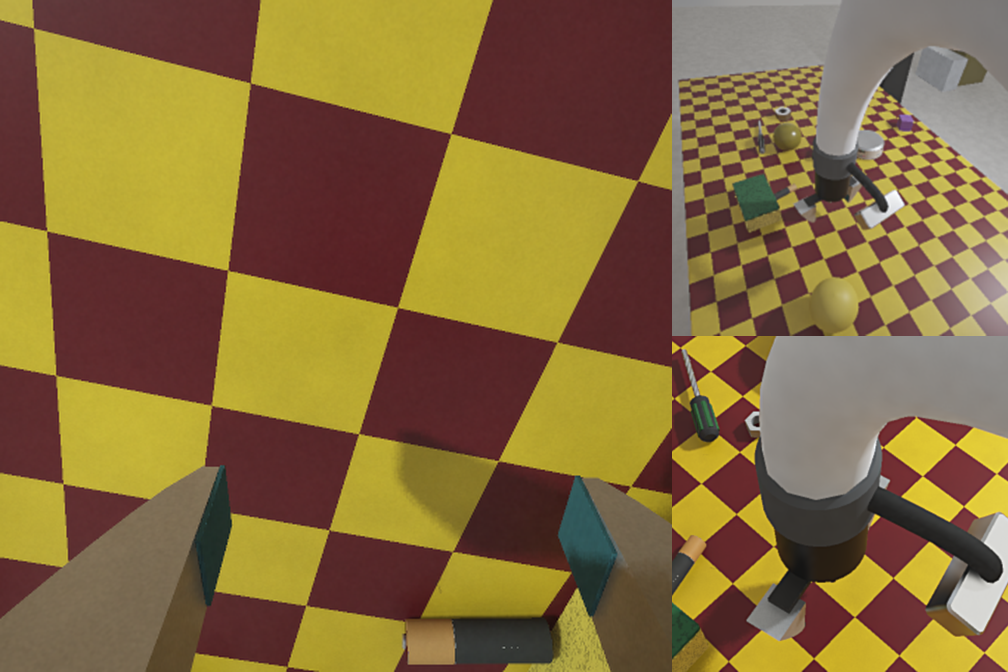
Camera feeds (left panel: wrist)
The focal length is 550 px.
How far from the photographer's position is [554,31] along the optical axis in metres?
0.103

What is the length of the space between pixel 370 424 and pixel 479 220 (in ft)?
0.210

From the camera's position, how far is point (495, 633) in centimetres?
18.9

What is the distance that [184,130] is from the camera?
0.383ft

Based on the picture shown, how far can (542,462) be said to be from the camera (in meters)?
0.159

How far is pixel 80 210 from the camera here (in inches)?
5.01

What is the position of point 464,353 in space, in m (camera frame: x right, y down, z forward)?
(0.033, 0.005, 0.141)

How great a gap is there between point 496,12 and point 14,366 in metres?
0.143

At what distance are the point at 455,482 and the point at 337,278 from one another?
7.5 centimetres

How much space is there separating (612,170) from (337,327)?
0.233 feet

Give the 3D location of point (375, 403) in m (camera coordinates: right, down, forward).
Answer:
(0.011, 0.019, 0.151)

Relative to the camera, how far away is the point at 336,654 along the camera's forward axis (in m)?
0.215

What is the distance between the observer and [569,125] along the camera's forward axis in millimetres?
112

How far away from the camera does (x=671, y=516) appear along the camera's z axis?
0.167 metres

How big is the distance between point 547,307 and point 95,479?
0.140 metres

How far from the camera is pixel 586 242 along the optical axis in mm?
124

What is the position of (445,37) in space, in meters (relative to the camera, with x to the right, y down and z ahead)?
(0.021, -0.057, 0.105)
